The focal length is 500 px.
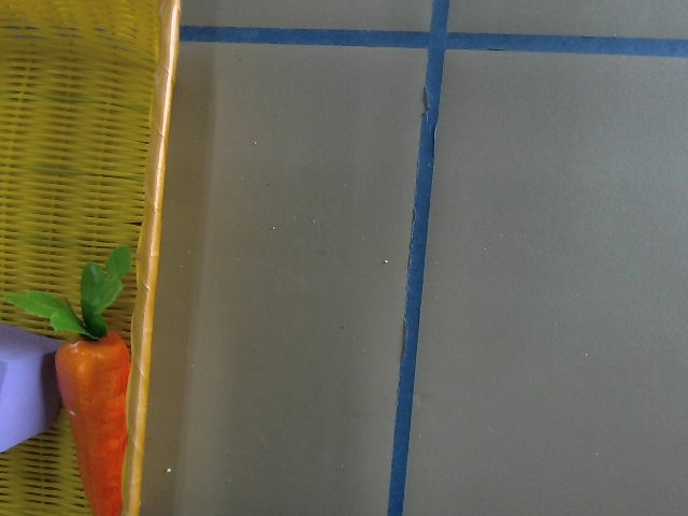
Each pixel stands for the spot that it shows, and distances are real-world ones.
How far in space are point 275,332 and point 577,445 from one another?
20.7 cm

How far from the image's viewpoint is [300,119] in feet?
1.06

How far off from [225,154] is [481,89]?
169 millimetres

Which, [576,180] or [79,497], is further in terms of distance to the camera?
[79,497]

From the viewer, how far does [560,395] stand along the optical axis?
314 millimetres

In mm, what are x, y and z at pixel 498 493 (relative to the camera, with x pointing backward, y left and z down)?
(-322, -99, 154)

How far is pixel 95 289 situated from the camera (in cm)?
31.1

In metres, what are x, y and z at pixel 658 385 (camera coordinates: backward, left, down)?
(-0.306, -0.193, 0.080)

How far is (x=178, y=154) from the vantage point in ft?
1.10

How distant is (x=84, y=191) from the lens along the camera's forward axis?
33.7cm

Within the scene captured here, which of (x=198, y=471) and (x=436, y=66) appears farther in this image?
(x=198, y=471)

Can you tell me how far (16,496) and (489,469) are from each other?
325 millimetres

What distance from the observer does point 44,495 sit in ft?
1.13

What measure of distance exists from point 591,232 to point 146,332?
0.887 feet

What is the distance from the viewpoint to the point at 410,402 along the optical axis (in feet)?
1.07

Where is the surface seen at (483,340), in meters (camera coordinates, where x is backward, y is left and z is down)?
(-0.318, -0.088, 0.054)

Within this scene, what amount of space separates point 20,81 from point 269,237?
201 mm

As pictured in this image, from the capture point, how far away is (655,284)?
0.30 metres

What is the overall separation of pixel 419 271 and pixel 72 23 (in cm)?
27.2

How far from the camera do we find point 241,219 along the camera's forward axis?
1.090 feet

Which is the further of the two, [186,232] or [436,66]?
[186,232]
